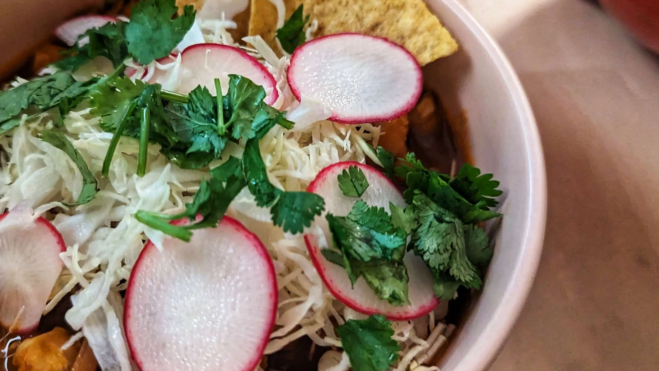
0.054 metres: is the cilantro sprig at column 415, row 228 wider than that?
No.
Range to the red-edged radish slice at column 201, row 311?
0.152 metres.
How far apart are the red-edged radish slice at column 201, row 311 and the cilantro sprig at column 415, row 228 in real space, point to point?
0.047 metres.
